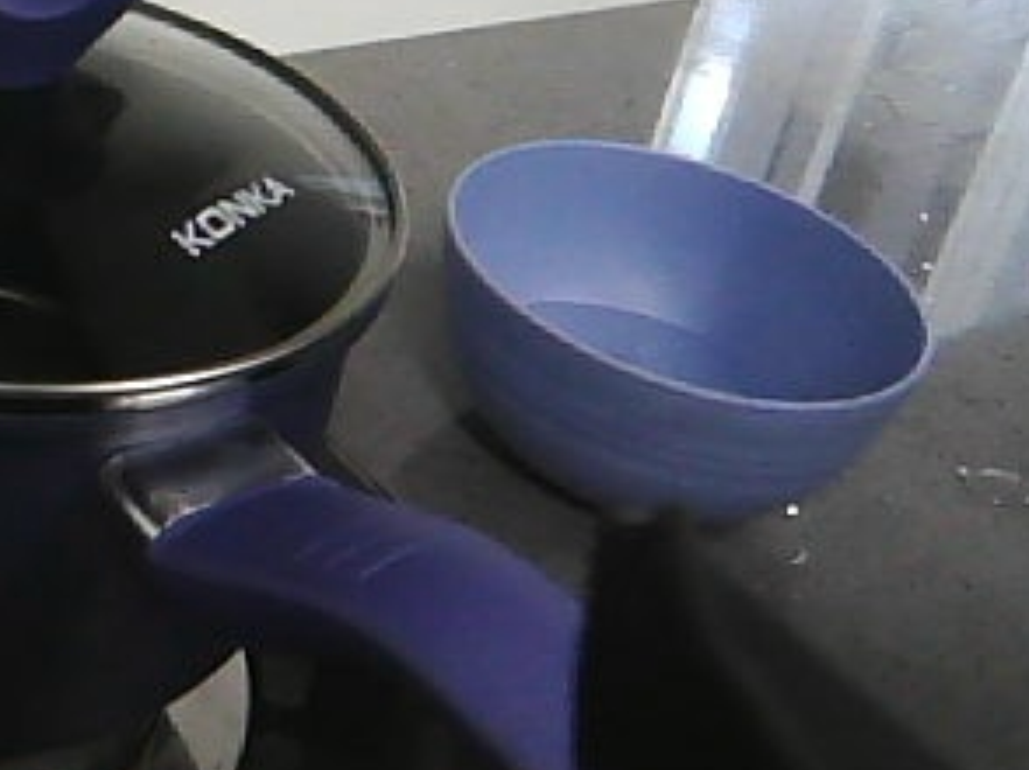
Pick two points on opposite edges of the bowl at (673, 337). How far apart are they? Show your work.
Physical size ≈ 14.0 cm
Opposite edges: (449, 302), (925, 366)
Apparent size = √((925 - 449)² + (366 - 302)²) = 480 px
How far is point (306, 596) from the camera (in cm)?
24.7
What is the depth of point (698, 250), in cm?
57.6
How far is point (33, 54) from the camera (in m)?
0.305
